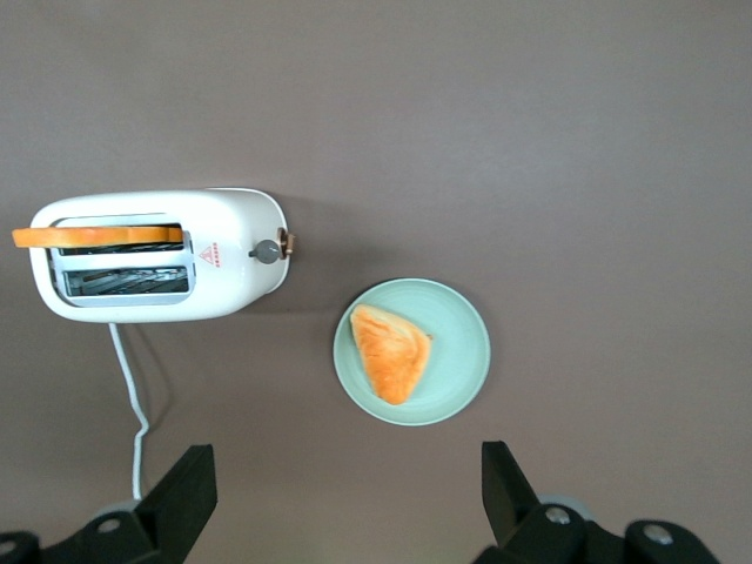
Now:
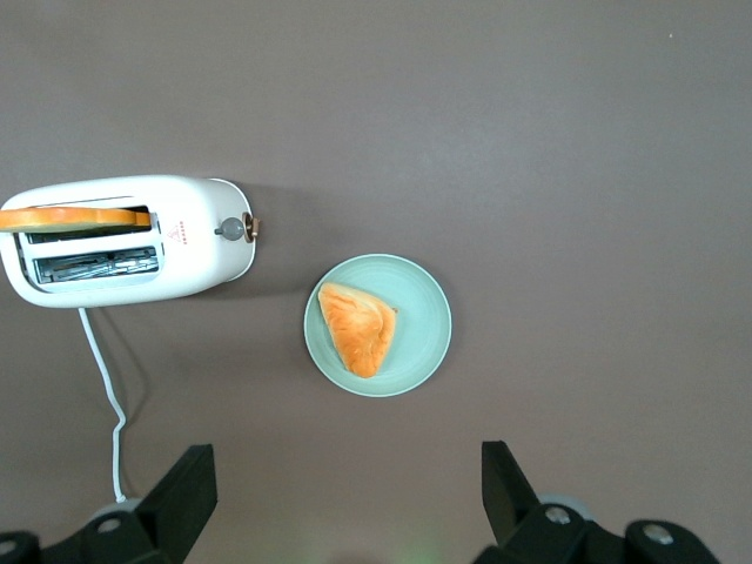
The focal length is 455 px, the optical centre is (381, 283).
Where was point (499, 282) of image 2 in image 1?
[544, 314]
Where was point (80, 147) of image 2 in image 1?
[116, 149]
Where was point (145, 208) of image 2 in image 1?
[178, 225]
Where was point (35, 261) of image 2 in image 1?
[66, 273]
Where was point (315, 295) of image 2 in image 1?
[348, 317]
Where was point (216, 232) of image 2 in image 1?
[250, 254]
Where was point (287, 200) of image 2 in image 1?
[324, 215]
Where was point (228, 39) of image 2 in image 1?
[272, 43]
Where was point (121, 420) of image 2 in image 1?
[144, 426]
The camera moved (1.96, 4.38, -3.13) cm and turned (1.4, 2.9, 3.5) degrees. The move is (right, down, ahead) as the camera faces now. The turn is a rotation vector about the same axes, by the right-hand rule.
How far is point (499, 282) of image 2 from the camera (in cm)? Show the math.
Match in image 1: (544, 314)
Lens distortion: small
With the camera's turn undone = (544, 314) rotated by (-1.4, -2.9, -3.5) degrees = (521, 315)
Disparity in y = 315 - 282 = 33 px
Pixels from centre = 315 - 283 = 32 px
Depth = (focal length * move down - pixels from centre * move ahead) / disparity = (455 * 4.38 - 32 * (-3.13)) / 33 = (1992.9 - (-100.16)) / 33 = 2093.06 / 33 = 63.4 cm
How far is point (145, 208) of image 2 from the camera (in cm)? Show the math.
Match in image 1: (178, 225)
Lens distortion: small
With the camera's turn undone = (178, 225) rotated by (-1.4, -2.9, -3.5) degrees = (147, 248)
Disparity in y = 248 - 208 = 40 px
Pixels from centre = 248 - 283 = -35 px
Depth = (focal length * move down - pixels from centre * move ahead) / disparity = (455 * 4.38 - (-35) * (-3.13)) / 40 = (1992.9 - 109.55) / 40 = 1883.35 / 40 = 47.1 cm
